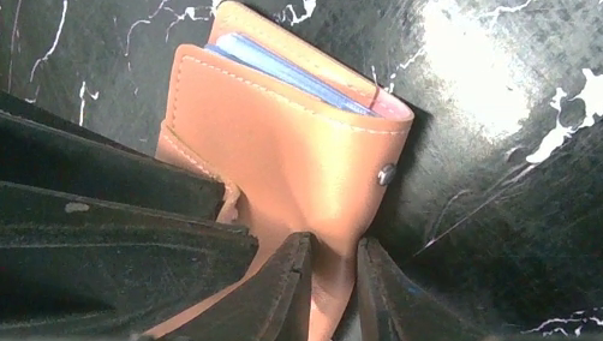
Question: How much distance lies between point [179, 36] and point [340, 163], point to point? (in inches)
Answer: 3.2 inches

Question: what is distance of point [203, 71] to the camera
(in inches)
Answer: 6.1 inches

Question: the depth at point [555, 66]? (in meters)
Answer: 0.115 meters

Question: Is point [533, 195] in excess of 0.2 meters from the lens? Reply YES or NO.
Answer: NO

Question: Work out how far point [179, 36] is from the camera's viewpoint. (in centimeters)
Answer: 18.0 centimeters

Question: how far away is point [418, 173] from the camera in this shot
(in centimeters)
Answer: 13.9 centimeters

